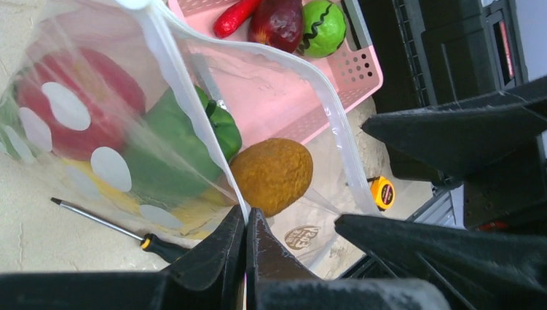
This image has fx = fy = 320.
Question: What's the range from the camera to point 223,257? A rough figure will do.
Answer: about 8 centimeters

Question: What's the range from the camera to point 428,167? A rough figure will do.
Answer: about 58 centimeters

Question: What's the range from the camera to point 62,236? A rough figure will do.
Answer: about 30 centimeters

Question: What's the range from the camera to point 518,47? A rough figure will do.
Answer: about 55 centimeters

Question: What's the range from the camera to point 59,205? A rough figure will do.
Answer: about 30 centimeters

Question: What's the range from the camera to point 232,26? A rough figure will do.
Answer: about 40 centimeters

